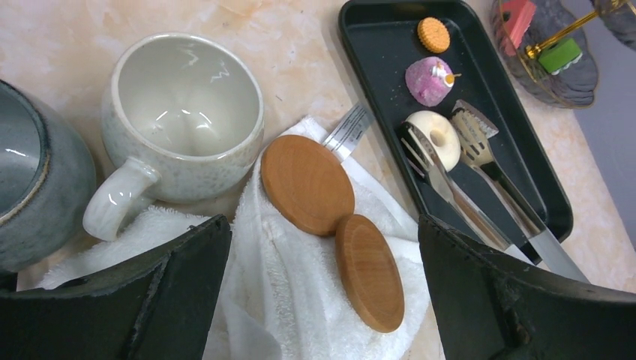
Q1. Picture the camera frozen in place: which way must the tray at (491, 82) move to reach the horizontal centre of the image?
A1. Left

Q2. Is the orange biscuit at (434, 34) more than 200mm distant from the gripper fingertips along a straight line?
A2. Yes

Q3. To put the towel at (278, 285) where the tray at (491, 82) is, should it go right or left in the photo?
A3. Right

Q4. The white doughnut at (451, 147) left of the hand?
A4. No

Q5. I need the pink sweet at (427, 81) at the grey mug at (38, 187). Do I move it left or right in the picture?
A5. Left

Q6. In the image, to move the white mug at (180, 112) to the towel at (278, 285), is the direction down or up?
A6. Down

